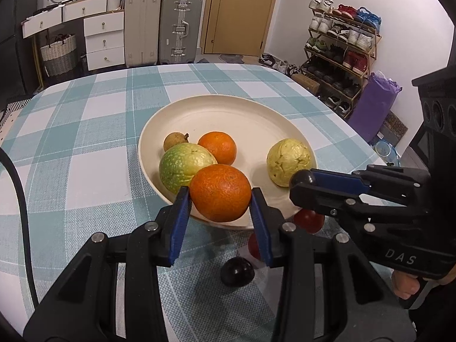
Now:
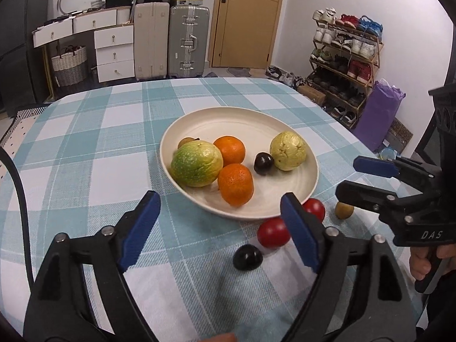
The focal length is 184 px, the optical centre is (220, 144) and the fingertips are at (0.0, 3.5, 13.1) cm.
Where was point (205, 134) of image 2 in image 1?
[192, 125]
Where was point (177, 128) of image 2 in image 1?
[161, 118]
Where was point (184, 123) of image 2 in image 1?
[169, 113]
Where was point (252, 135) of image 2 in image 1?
[244, 125]
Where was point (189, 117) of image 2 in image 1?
[175, 106]
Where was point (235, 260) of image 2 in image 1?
[222, 274]
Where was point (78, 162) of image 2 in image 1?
[56, 159]
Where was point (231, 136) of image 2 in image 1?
[220, 133]
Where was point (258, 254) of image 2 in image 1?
[249, 269]
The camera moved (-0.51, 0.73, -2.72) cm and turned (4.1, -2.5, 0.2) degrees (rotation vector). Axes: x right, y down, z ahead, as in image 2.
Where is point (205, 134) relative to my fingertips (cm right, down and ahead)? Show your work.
Same point in image 1: (192, 125)
Lens distortion: small
Corrected for the turn = (192, 125) rotated by (-4.1, 2.5, -0.2) degrees = (200, 138)
Shift in x = 200 - 205 = -5 px, too small to triangulate
Estimated depth ≈ 26.7 cm
Right of the camera = (x - centre x) · depth / focal length = (205 - 220) · 26.7 / 184 = -2.2 cm
Down from the camera = (y - centre y) · depth / focal length = (134 - 144) · 26.7 / 184 = -1.5 cm
From the fingertips = (right, down, depth) - fingertips = (-2.2, -1.5, 26.7) - (0.0, 3.5, 13.1) = (-2.2, -5.0, 13.6) cm
Would closing now pinch that exact spot? no
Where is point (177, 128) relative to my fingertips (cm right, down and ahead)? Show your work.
Same point in image 1: (161, 118)
Lens distortion: small
Corrected for the turn = (161, 118) rotated by (-4.1, 2.5, -0.2) degrees = (170, 132)
Shift in x = 170 - 177 = -7 px, too small to triangulate
Estimated depth ≈ 24.4 cm
Right of the camera ≈ -5.8 cm
Down from the camera ≈ -2.3 cm
From the fingertips = (right, down, depth) - fingertips = (-5.8, -2.3, 24.4) - (0.0, 3.5, 13.1) = (-5.8, -5.8, 11.3) cm
Would closing now pinch that exact spot? no
